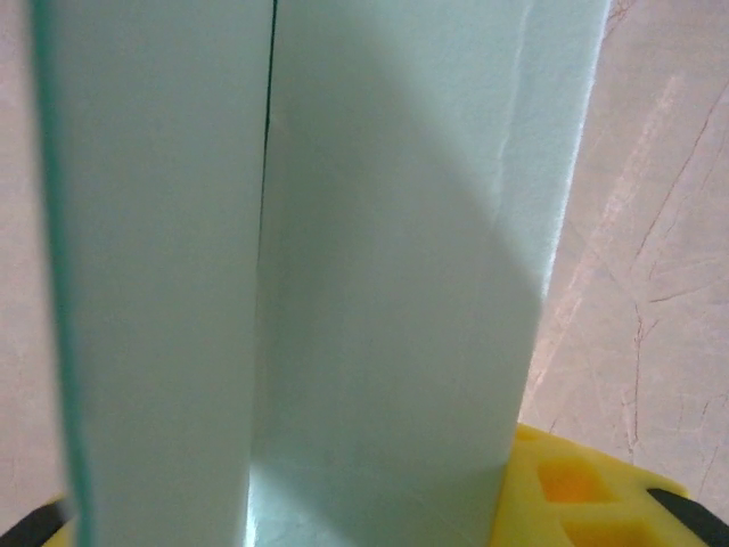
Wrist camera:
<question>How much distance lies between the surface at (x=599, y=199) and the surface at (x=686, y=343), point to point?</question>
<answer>Around 0.062 meters, point to point.</answer>
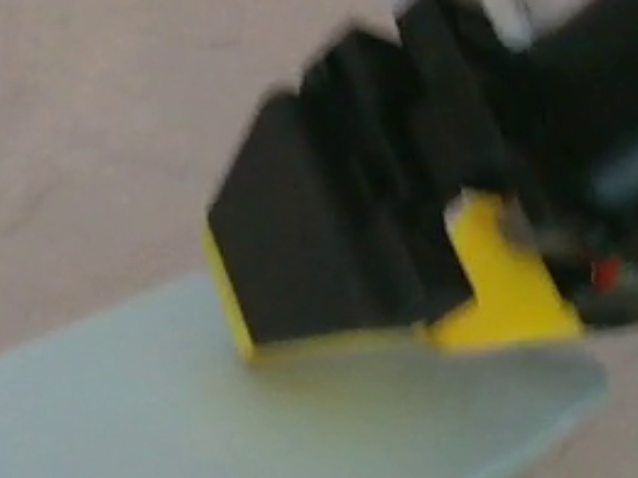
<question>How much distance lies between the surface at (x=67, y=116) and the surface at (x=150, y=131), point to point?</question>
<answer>Around 0.039 meters, point to point.</answer>
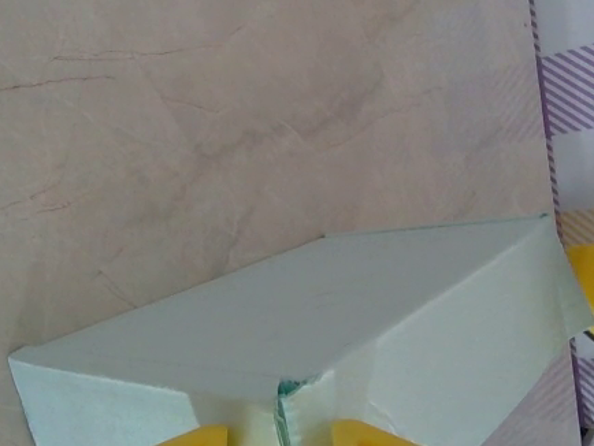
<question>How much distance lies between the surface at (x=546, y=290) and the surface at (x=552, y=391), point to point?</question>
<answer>Around 0.411 meters, point to point.</answer>
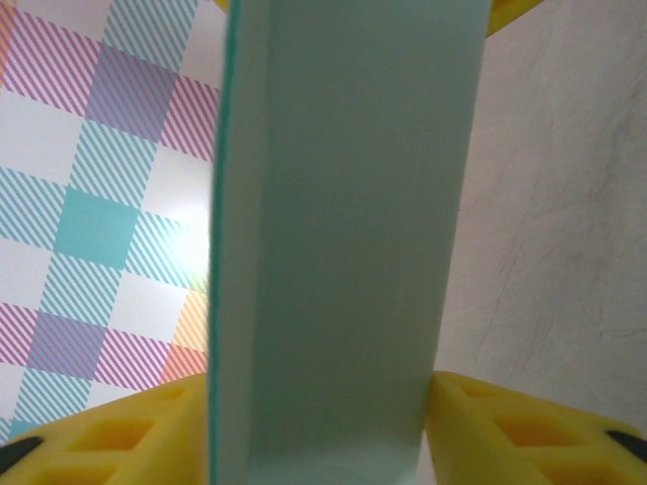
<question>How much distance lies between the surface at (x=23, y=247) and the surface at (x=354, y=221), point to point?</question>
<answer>Around 0.576 meters, point to point.</answer>
